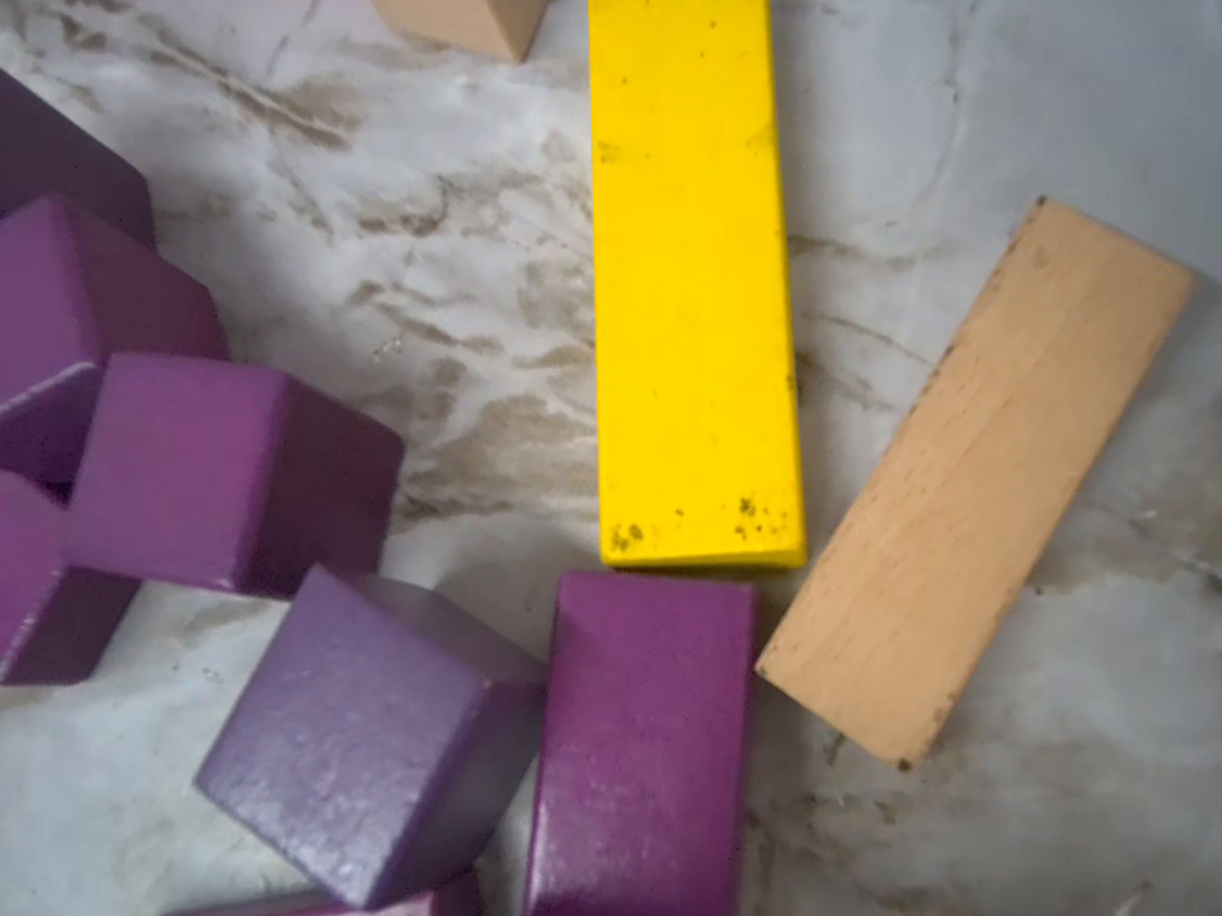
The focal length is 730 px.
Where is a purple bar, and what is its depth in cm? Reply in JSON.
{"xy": [638, 785], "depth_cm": 10.0}
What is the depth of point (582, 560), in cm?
12.0
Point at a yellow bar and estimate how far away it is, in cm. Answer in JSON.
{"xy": [692, 255], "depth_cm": 10.9}
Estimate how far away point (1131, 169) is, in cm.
11.7
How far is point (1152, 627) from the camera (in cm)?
10.7
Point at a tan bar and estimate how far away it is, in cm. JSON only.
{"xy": [977, 472], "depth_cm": 9.9}
